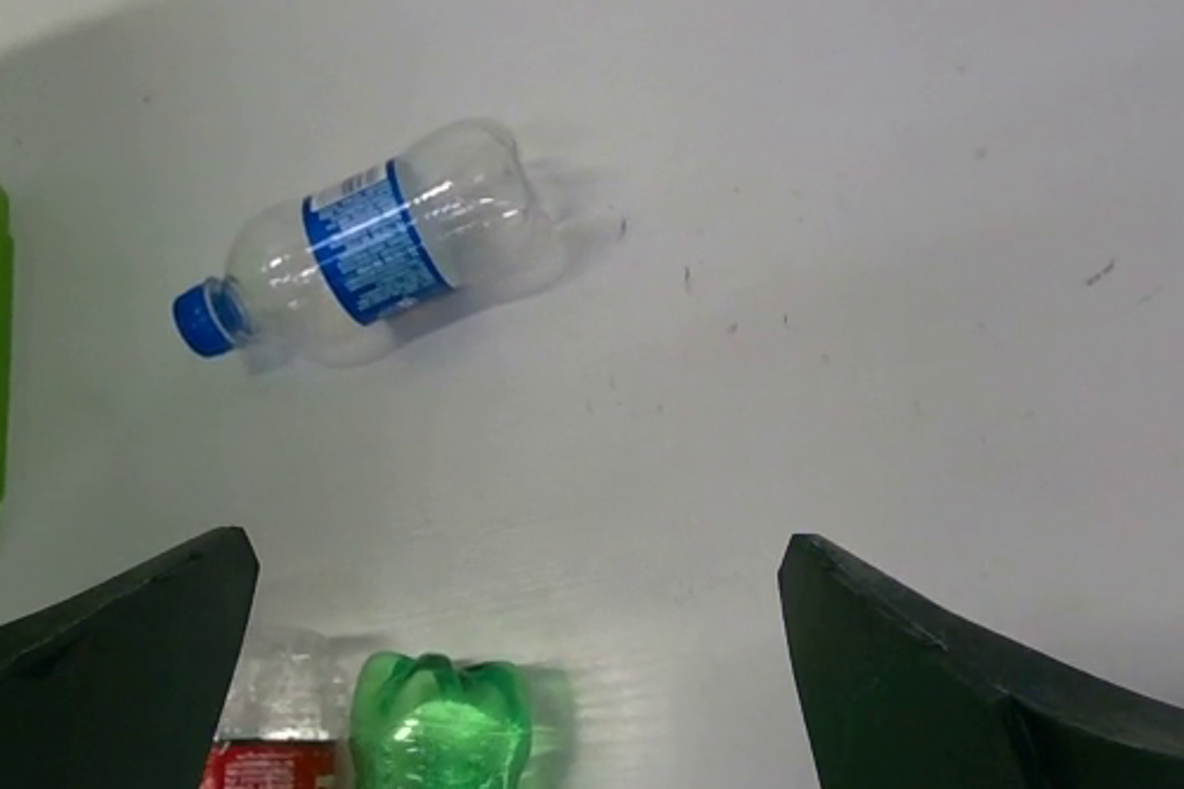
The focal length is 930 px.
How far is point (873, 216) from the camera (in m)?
0.358
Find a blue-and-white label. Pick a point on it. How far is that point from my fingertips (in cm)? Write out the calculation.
Where the fingertips would meet: pixel (510, 556), depth: about 14.9 cm
Blue-and-white label: pixel (372, 256), depth: about 35.3 cm
Forward = object depth - fingertip depth = 35.3 - 14.9 = 20.4 cm
Right of the fingertips: about -6.1 cm
Down from the fingertips: about -8.8 cm
Total distance = sqrt(forward^2 + right^2 + down^2) = sqrt(20.4^2 + (-6.1)^2 + (-8.8)^2) = 23.0 cm
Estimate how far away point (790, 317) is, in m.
0.355
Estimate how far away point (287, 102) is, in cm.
45.7
